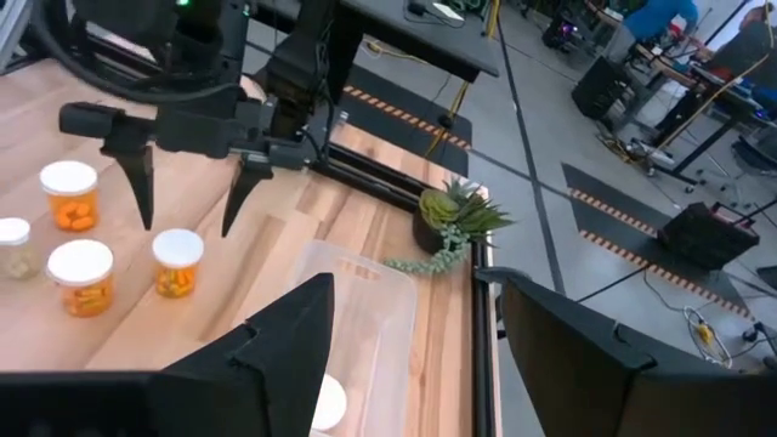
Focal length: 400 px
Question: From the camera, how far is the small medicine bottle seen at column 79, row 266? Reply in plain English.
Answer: In this image, the depth of the small medicine bottle seen at column 79, row 266 is roughly 33.7 centimeters.

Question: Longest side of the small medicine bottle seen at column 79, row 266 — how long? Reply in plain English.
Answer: Measured along its longest side, the small medicine bottle seen at column 79, row 266 is about 7.3 centimeters.

